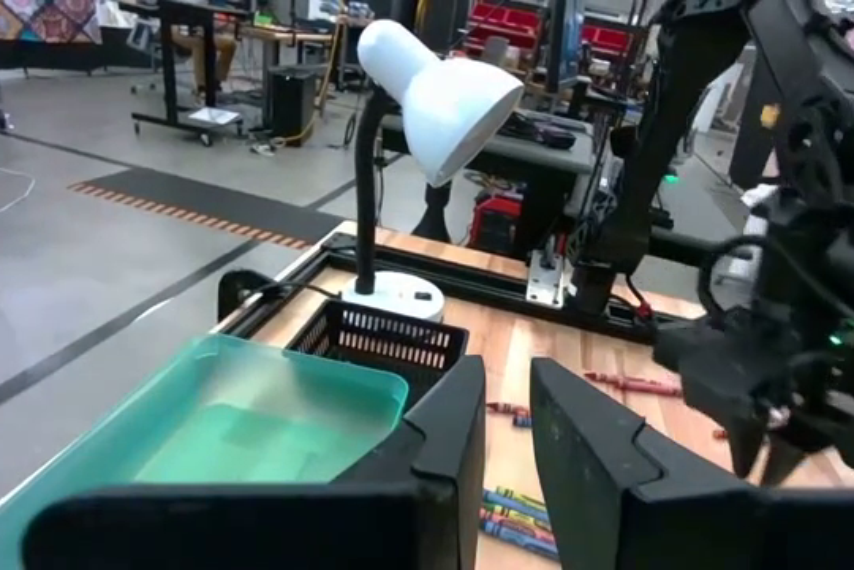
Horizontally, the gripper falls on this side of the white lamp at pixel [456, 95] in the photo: right
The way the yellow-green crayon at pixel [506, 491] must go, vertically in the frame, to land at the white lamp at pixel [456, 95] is up.
